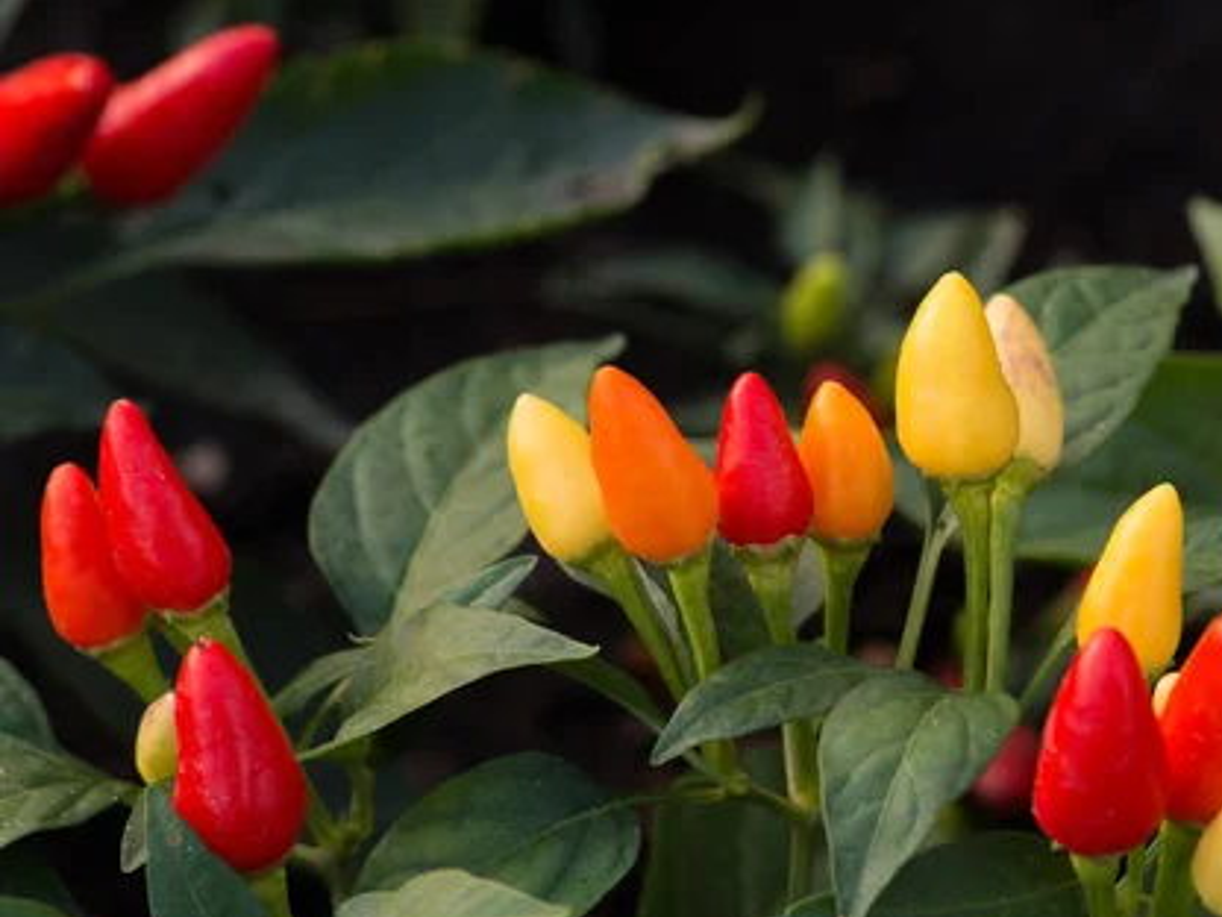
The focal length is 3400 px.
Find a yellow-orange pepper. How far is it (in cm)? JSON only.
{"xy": [953, 389], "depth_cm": 38.4}
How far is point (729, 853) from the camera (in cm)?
46.4
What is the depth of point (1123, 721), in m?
0.362
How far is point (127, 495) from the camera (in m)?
0.396
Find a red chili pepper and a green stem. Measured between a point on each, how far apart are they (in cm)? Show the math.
Red chili pepper: at (233, 762), depth ≈ 37.6 cm
Green stem: at (923, 589), depth ≈ 39.8 cm
Difference across the image ≈ 7.9 cm
Depth difference = 39.8 - 37.6 = 2.2 cm
Straight-line distance = sqrt(difference across the image^2 + depth difference^2) = sqrt(7.9^2 + 2.2^2) = 8.2 cm
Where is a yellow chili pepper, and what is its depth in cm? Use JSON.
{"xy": [1141, 580], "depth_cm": 37.5}
